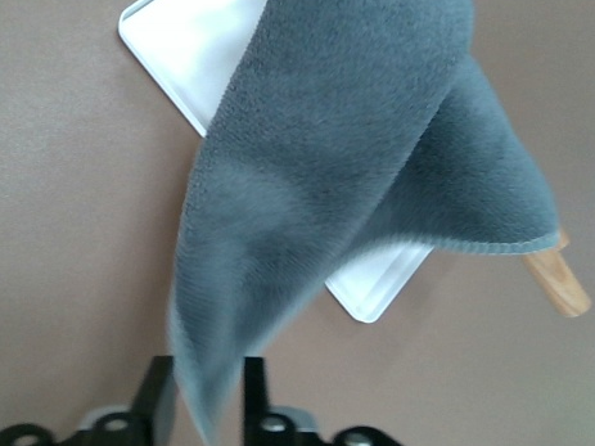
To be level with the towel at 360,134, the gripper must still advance 0.02 meters.
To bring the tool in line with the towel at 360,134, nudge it right.
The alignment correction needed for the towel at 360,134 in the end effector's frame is 0.05 meters to the right and 0.08 meters up.
